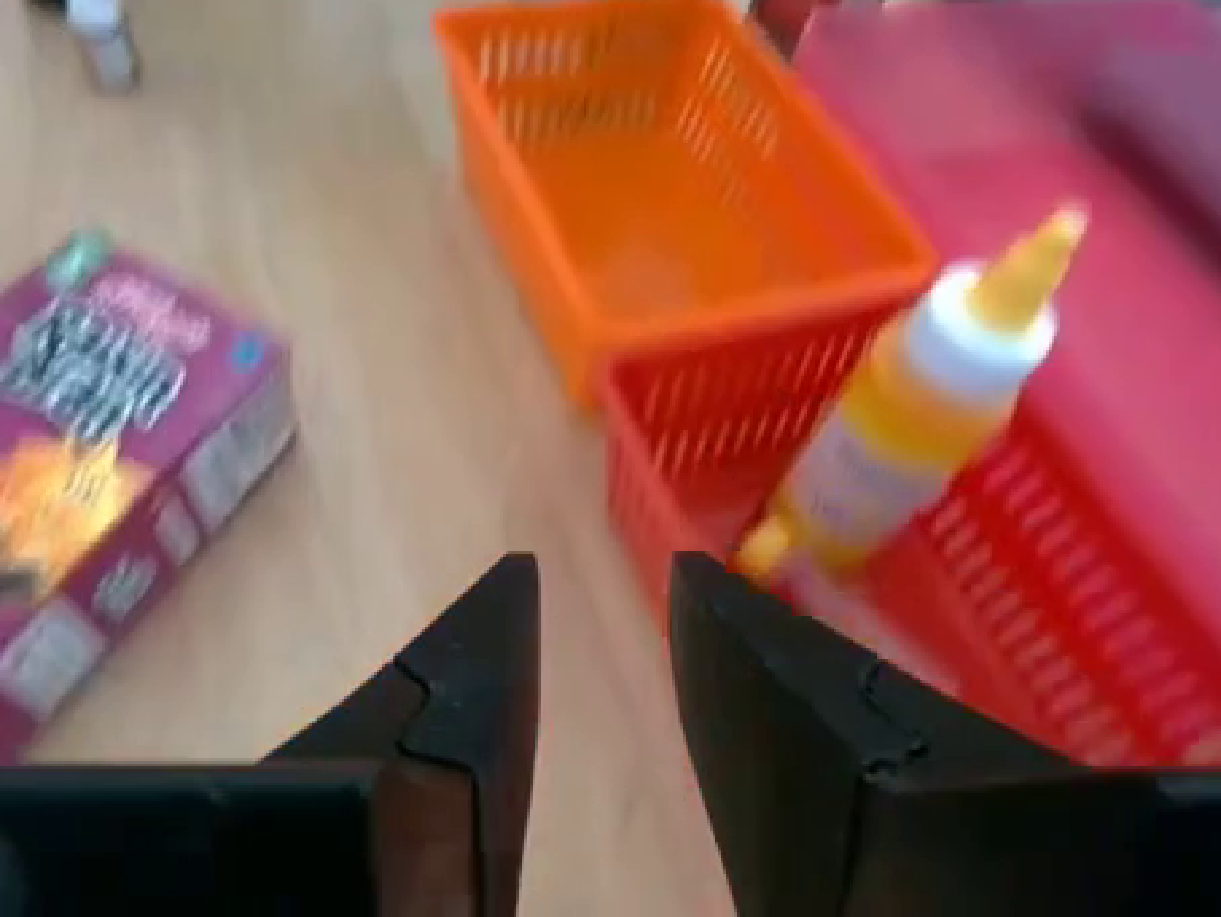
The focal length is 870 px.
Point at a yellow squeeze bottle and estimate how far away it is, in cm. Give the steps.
Position in the image: (921, 410)
Edges: (865, 358), (986, 443)
Size in the image = √((986 - 865)² + (443 - 358)²) = 148 px
Real size ≈ 3.2 cm
Distance from the camera = focal length · real size / size in the image = 870 · 3.2 / 148 = 18.8 cm
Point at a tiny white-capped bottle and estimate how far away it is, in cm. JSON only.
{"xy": [95, 14], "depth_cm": 31.4}
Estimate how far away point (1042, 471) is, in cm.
21.9
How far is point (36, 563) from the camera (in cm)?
18.4
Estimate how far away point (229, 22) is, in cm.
37.0
